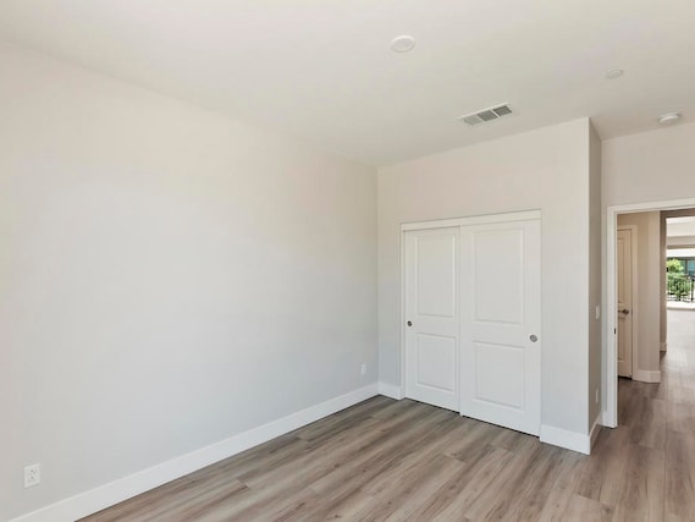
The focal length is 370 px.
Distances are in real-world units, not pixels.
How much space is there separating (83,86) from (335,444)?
3428mm

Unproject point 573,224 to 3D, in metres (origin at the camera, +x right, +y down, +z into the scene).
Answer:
(2.01, -0.33, 3.29)

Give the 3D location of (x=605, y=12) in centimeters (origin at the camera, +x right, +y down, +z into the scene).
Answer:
(132, -127, 190)

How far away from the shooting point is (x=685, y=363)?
6060 millimetres

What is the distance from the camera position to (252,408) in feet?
11.0

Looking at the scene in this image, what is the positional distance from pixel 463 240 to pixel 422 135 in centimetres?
123

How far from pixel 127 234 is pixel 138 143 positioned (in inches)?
26.2

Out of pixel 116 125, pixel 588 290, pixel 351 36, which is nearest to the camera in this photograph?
pixel 351 36

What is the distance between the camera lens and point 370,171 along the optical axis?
186 inches

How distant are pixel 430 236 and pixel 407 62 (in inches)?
92.6

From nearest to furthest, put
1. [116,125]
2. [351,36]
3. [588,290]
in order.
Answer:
[351,36]
[116,125]
[588,290]

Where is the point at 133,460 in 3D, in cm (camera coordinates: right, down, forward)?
(-152, 142, 261)

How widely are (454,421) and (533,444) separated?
78 centimetres

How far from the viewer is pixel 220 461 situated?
10.1ft

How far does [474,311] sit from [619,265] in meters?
3.03

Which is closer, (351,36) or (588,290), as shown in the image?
(351,36)

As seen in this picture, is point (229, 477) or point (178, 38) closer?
point (178, 38)

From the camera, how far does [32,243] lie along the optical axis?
7.27 ft

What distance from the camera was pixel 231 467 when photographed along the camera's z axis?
300cm

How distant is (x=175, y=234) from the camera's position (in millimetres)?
2854

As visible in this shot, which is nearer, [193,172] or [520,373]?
[193,172]

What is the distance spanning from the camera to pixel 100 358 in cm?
246

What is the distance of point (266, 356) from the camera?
3.47m
